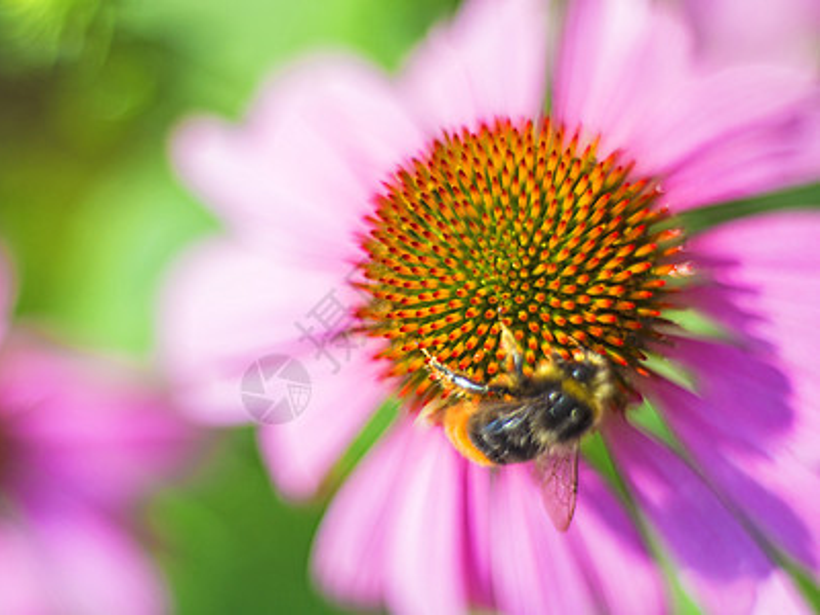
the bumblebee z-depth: 161 millimeters
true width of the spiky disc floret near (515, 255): 31 millimeters
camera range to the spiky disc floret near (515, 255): 169 millimeters
